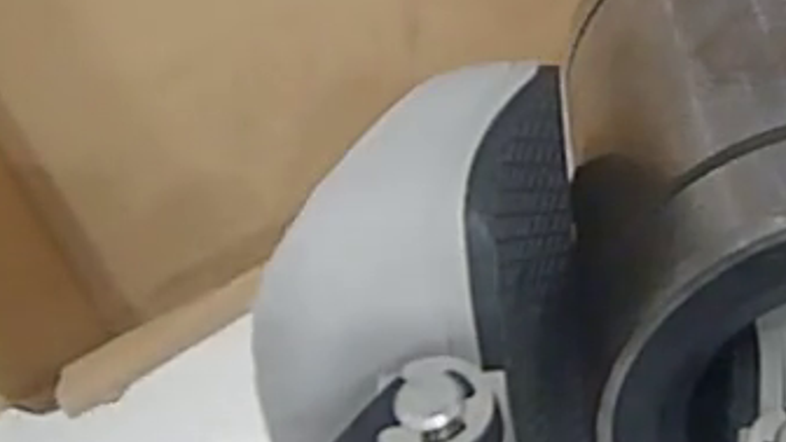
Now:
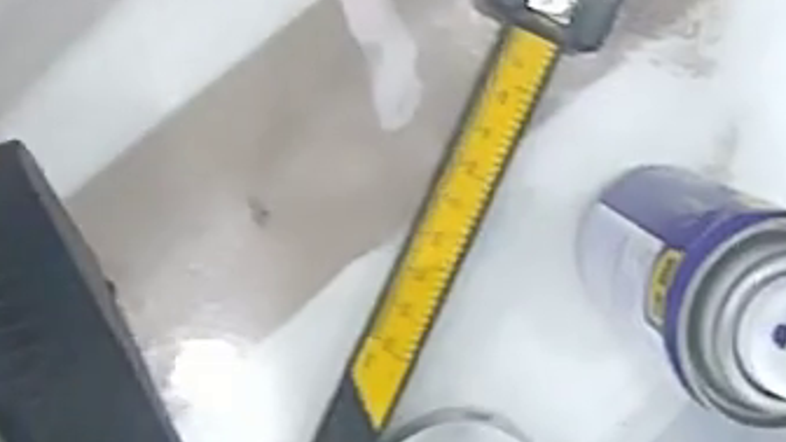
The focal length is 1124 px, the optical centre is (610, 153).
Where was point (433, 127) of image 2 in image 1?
out of view
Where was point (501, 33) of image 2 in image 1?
out of view
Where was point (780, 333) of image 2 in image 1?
out of view
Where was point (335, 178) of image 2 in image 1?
out of view
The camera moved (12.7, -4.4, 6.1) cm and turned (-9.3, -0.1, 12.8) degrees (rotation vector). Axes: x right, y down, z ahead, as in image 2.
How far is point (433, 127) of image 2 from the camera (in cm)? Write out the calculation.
In image 1: out of view, so can't triangulate
Depth ≈ 29.3 cm
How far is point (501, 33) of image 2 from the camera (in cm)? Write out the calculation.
In image 1: out of view, so can't triangulate
Depth ≈ 29.0 cm
